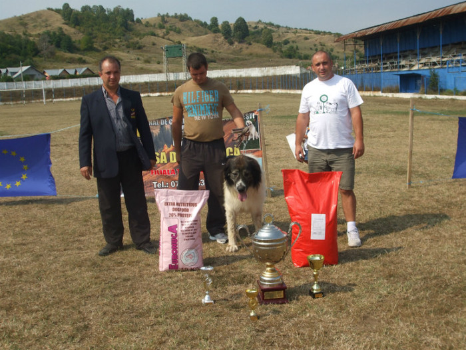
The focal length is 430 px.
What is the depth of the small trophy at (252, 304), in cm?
317.2
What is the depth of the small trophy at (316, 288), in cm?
351.2
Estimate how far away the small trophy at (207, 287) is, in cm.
349.8
